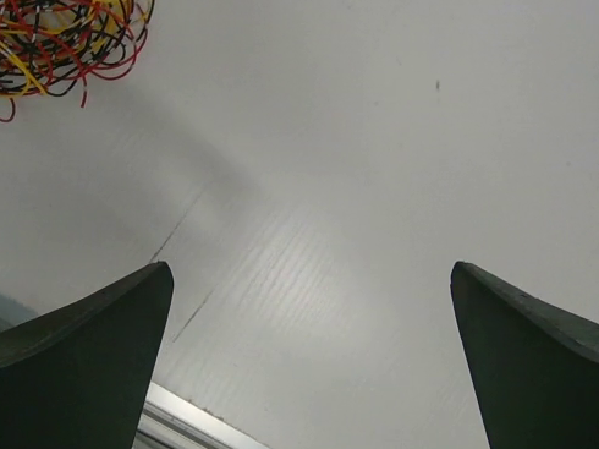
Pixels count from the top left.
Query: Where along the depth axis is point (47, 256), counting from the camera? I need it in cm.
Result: Maybe 27.5 cm.
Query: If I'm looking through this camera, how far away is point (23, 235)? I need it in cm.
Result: Approximately 27.1 cm.
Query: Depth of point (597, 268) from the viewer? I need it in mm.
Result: Roughly 393 mm from the viewpoint.
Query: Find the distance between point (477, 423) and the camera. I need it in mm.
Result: It's roughly 372 mm from the lens.
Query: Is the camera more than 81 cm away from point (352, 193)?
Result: Nope.
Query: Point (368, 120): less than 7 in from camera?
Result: Nope.
